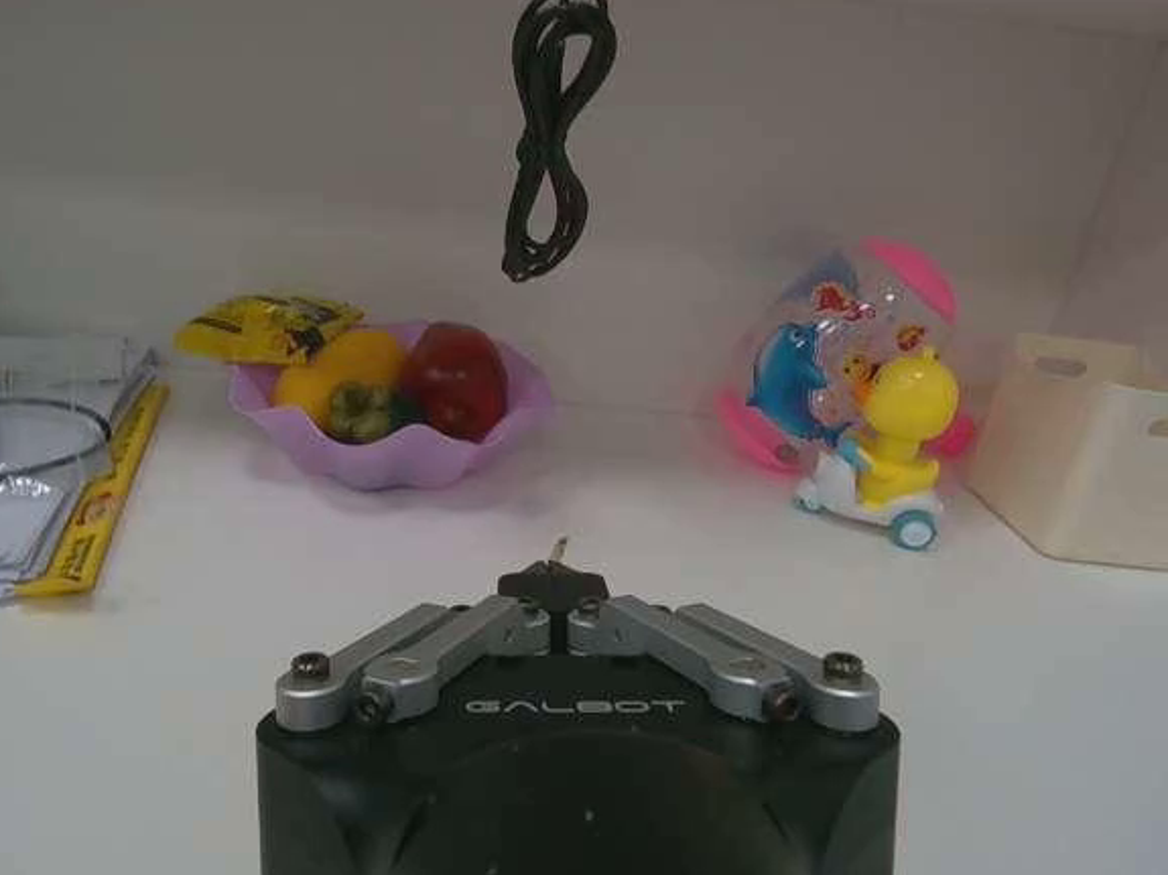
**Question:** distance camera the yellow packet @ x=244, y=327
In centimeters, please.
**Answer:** Looks like 52.6 centimeters.

